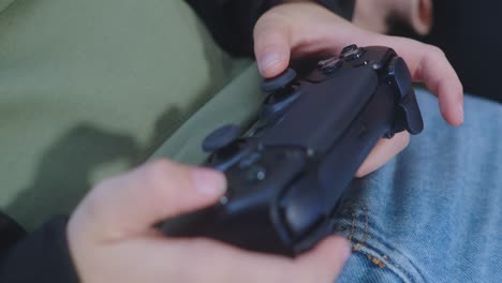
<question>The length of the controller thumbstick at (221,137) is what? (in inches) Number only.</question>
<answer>0.8</answer>
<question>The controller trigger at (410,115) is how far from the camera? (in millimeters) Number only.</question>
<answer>465</answer>
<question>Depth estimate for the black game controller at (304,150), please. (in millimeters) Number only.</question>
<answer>370</answer>
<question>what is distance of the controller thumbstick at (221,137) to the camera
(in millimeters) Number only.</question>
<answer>386</answer>
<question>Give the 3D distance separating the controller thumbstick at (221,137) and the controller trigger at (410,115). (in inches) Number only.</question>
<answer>5.1</answer>
